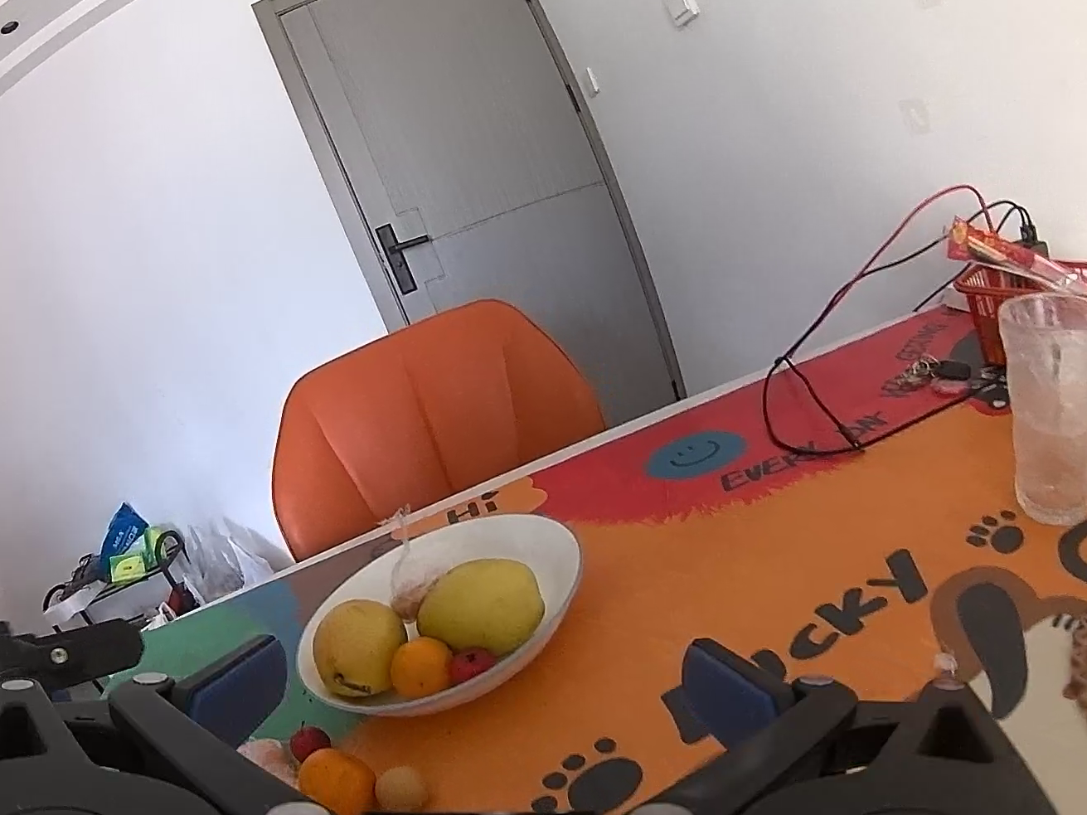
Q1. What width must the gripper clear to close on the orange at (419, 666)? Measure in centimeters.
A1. 3.5 centimetres

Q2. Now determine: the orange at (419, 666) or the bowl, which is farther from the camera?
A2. The bowl

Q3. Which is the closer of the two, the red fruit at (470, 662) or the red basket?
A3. The red fruit

